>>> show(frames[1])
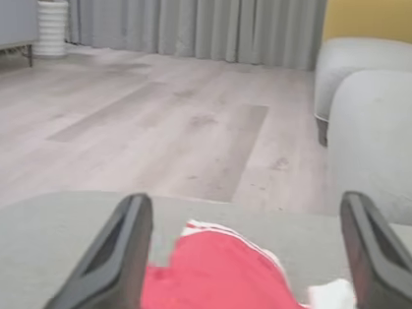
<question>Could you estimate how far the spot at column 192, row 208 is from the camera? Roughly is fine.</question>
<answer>0.5 m</answer>
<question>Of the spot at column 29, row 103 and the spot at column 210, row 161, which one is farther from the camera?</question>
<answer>the spot at column 29, row 103</answer>
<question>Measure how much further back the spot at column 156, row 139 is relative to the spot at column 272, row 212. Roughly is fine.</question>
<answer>1.4 m</answer>
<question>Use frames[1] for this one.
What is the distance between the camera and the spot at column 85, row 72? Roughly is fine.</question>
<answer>2.9 m</answer>
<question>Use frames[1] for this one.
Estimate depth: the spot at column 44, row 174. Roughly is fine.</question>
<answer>1.4 m</answer>
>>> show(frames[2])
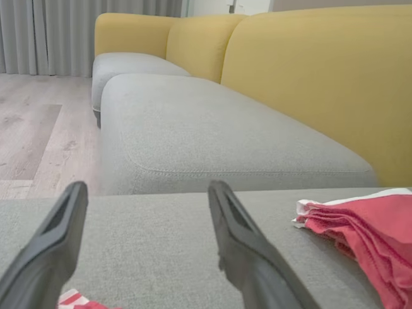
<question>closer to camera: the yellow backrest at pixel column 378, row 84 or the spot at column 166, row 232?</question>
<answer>the spot at column 166, row 232</answer>
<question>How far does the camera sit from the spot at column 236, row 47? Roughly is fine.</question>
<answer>1.5 m</answer>
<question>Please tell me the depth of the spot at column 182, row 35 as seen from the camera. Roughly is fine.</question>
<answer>2.2 m</answer>
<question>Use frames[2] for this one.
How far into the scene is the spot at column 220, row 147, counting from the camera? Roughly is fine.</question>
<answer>0.6 m</answer>
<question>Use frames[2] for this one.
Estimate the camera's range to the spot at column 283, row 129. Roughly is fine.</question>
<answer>0.8 m</answer>
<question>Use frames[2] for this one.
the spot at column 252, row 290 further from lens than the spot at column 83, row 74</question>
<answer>no</answer>
